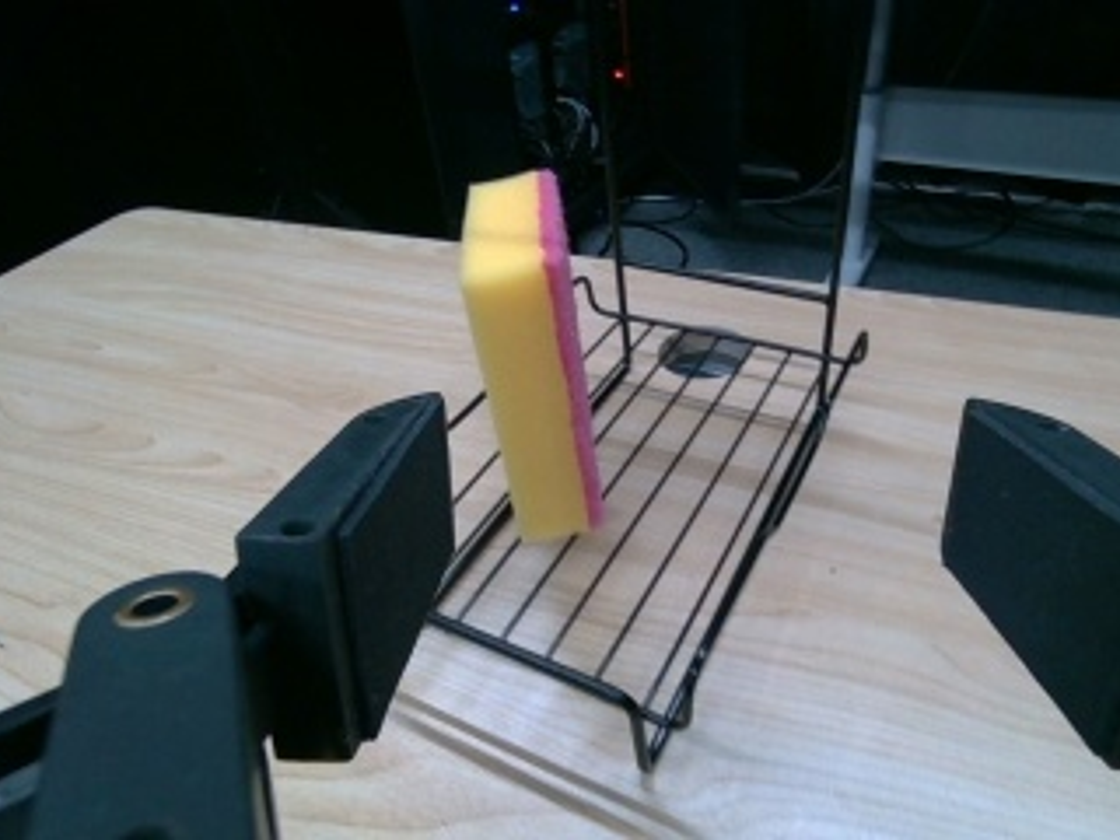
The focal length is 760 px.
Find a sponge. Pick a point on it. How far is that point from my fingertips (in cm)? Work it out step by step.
Where the fingertips would meet: at (695, 478), depth ≈ 11.2 cm
Sponge: at (516, 253), depth ≈ 21.3 cm
Ahead = object depth - fingertip depth = 21.3 - 11.2 = 10.1 cm
Right of the fingertips ≈ -4.2 cm
Down from the fingertips ≈ -5.5 cm
Straight-line distance = √(ahead² + right² + down²) = √(10.1² + (-4.2)² + (-5.5)²) = 12.2 cm
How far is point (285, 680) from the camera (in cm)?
7.0
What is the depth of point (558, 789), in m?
0.24
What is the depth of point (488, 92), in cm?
122.0
